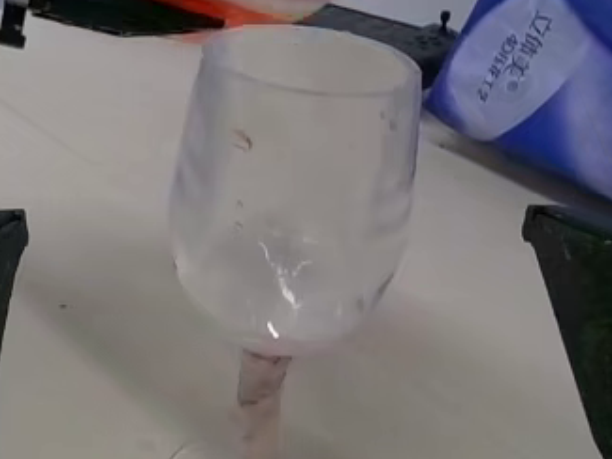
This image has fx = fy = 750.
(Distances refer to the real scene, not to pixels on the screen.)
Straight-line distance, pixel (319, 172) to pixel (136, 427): 156mm.
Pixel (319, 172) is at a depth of 198mm.
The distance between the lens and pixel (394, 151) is 206mm.
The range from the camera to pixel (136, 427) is 300mm.
